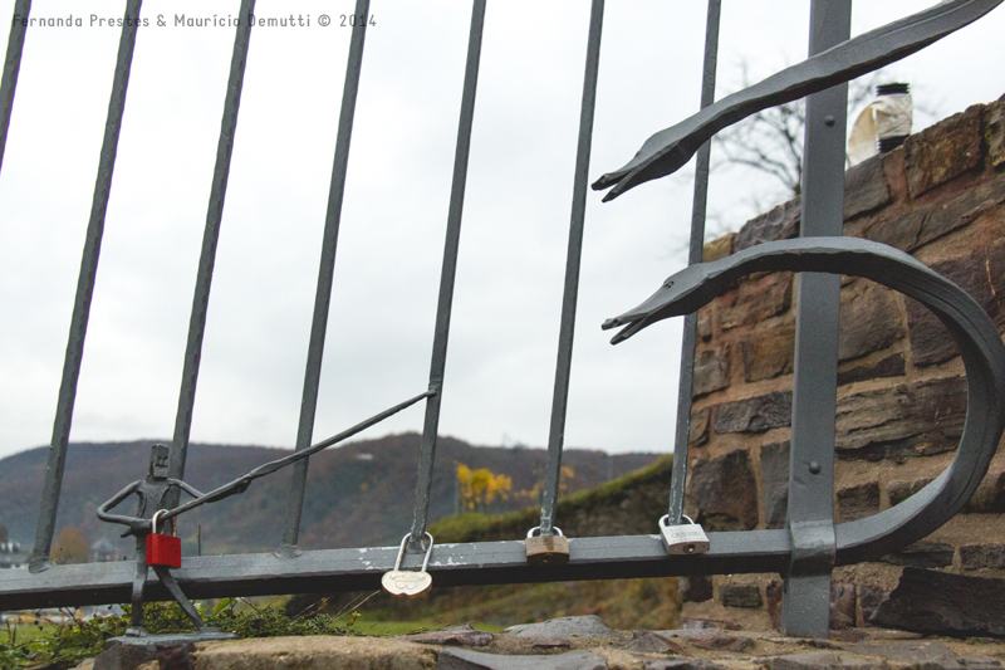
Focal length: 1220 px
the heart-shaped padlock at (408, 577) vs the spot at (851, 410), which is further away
The spot at (851, 410), I'd say.
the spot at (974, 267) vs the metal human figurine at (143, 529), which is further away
The spot at (974, 267), I'd say.
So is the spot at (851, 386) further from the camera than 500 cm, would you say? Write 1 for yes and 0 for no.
0
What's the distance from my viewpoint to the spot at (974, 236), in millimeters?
It's roughly 1824 mm from the lens.
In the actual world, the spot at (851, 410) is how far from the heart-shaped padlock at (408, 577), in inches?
It comes to 38.3 in.
